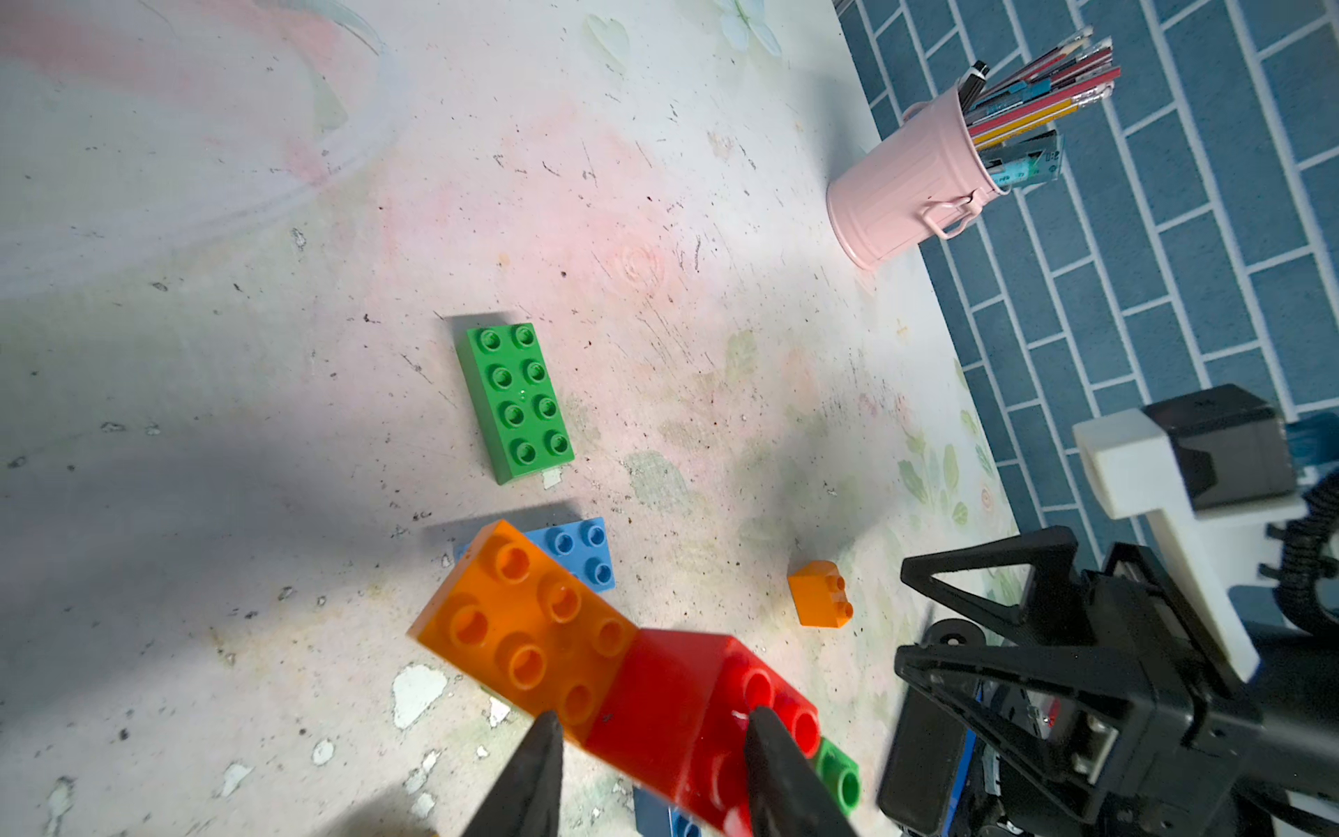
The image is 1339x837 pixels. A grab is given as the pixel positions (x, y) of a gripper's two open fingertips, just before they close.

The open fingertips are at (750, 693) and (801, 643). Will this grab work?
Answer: No

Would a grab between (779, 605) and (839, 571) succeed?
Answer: Yes

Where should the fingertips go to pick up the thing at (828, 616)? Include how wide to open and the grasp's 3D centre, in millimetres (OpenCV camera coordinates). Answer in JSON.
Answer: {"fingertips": [[810, 543], [816, 644]], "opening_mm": 60, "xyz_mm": [106, 90, 313]}

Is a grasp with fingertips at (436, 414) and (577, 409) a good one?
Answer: Yes

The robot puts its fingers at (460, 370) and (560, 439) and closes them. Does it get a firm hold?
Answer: No

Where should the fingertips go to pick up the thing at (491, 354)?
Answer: [[453, 420], [563, 395]]

